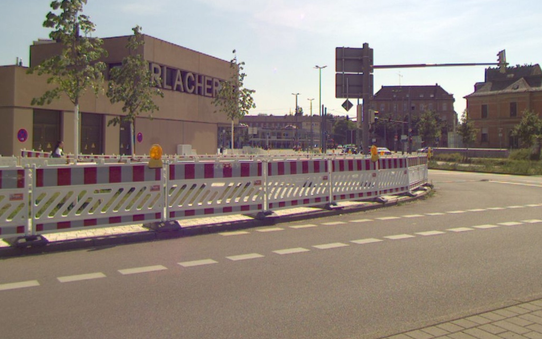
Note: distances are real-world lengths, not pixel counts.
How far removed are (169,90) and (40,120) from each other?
10.7 metres

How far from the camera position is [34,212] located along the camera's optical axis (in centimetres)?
1067

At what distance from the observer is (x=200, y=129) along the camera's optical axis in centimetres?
3639

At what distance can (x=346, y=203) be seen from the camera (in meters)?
12.0

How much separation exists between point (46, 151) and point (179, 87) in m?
14.8

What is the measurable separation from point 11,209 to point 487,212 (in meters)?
9.89

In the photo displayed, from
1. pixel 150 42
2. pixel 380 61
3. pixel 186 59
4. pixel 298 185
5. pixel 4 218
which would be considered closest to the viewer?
pixel 4 218

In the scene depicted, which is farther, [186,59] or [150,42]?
[186,59]

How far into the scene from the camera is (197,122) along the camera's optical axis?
3586cm

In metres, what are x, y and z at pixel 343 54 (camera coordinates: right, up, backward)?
(3.46, 5.33, -25.10)

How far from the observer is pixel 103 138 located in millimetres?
26862

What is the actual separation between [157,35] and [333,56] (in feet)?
38.8

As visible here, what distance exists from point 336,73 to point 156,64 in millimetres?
11882

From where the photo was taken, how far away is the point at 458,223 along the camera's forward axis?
9368 mm

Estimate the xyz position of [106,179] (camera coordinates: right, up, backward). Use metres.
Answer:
(-2.60, -0.15, -8.13)

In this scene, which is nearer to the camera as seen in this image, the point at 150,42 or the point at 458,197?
the point at 458,197

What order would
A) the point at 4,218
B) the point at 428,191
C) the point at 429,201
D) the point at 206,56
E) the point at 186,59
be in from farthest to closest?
the point at 206,56, the point at 186,59, the point at 428,191, the point at 429,201, the point at 4,218

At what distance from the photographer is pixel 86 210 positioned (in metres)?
10.9

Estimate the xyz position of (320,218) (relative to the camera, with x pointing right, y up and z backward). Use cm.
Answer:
(93, -88, -1020)

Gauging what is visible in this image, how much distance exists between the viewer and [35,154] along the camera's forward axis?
739 inches

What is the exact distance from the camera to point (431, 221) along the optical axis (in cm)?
972

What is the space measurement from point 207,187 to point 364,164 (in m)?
6.31

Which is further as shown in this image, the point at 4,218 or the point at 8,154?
the point at 8,154
